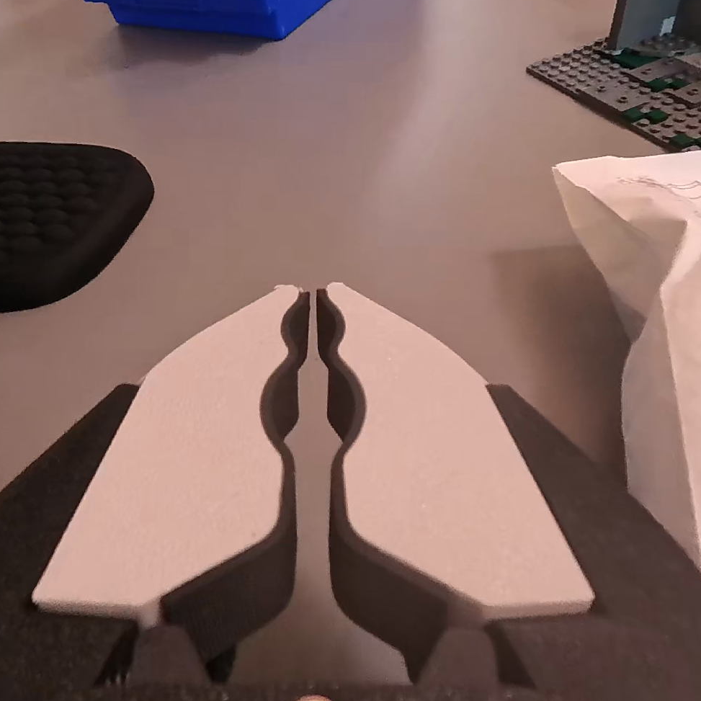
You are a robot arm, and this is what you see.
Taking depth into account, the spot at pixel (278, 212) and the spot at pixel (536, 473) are 0.249 m apart.
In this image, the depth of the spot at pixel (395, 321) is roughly 0.113 m.
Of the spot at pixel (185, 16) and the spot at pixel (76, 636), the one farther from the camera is the spot at pixel (185, 16).
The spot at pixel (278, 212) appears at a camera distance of 0.304 m.
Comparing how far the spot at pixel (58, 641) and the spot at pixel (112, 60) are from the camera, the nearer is the spot at pixel (58, 641).
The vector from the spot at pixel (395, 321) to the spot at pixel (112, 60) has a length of 0.466 m.
